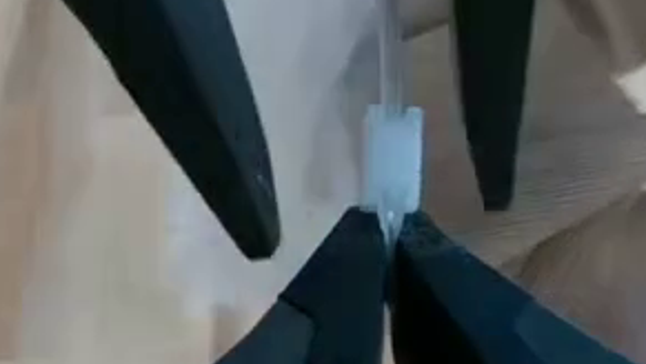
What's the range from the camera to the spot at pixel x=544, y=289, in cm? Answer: Around 23.0 centimeters.
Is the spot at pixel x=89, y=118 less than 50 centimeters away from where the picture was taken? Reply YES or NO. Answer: YES
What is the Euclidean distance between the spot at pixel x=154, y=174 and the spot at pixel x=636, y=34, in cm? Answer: Approximately 19.2 centimeters.
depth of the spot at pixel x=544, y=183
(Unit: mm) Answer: I'd say 231 millimeters.
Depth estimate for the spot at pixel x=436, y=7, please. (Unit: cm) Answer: Close to 27.4 centimeters.
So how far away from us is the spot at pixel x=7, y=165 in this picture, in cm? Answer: Close to 25.7 centimeters.
